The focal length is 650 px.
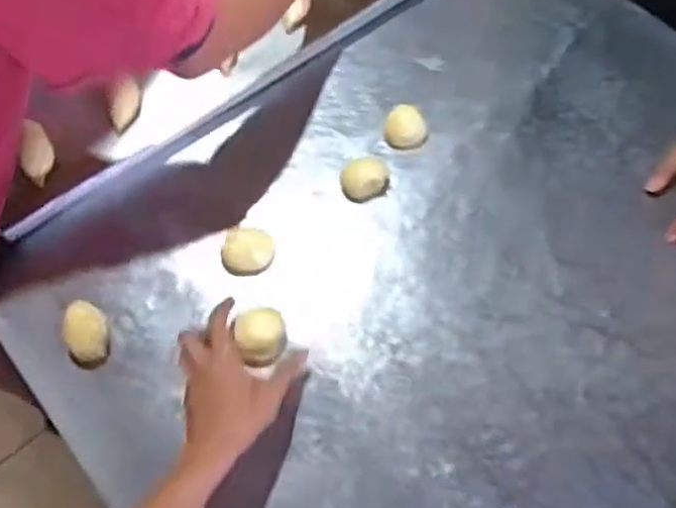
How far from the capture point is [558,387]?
2.205 ft

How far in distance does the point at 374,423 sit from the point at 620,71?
54.5 cm

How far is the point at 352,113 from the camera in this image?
2.550 feet

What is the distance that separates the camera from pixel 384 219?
74.1 cm

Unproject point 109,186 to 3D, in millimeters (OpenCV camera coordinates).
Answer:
(-256, -76, 725)

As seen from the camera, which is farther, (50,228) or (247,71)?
(247,71)

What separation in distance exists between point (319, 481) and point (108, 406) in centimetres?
22.5

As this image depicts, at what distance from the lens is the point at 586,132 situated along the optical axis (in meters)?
0.79

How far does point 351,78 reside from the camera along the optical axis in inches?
31.71

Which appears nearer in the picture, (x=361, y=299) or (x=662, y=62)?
(x=361, y=299)

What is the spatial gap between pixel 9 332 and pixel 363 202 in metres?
0.39

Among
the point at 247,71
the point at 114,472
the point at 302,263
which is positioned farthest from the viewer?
the point at 247,71

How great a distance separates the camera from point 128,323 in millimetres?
688

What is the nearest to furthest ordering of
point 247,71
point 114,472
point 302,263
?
point 114,472
point 302,263
point 247,71

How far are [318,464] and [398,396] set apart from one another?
0.10m

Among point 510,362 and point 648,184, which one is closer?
point 510,362

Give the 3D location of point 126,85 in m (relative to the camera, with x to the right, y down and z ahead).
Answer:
(-0.250, -0.200, 0.763)

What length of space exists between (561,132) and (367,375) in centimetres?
38.4

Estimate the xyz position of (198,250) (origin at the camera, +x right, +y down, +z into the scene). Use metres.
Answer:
(-0.155, -0.004, 0.721)

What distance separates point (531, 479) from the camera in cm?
63.7

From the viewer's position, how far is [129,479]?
650 mm

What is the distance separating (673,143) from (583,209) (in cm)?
14.4

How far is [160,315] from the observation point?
0.70 metres
